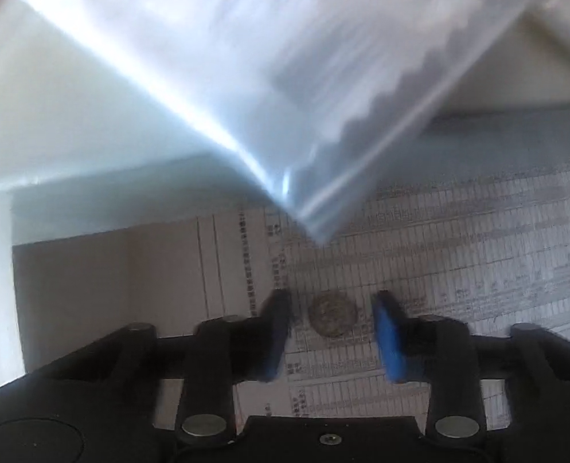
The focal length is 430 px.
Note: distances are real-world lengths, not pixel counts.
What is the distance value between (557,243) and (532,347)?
133mm

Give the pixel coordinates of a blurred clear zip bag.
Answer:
(253, 46)

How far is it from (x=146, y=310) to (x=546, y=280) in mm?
189

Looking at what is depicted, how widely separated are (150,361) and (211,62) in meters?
0.07

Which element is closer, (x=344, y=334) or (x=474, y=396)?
(x=474, y=396)

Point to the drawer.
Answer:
(0, 298)

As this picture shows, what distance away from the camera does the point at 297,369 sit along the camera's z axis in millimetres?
181

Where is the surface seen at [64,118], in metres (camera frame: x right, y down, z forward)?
(-0.038, -0.018, 0.064)

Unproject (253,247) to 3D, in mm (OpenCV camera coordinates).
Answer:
(-14, 7, 189)

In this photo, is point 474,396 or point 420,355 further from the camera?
point 420,355

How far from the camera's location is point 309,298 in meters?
0.19

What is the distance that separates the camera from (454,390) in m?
0.07

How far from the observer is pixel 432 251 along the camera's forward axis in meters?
0.19

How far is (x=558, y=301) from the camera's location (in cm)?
18.2

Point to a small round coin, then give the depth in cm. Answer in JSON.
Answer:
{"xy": [333, 313], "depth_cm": 18.4}

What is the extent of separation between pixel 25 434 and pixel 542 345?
0.11m

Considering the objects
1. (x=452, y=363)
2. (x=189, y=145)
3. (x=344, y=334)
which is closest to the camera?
(x=189, y=145)

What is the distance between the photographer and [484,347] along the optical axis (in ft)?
0.30

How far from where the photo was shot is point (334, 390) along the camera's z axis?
0.18 metres

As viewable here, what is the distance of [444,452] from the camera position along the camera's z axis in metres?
0.06
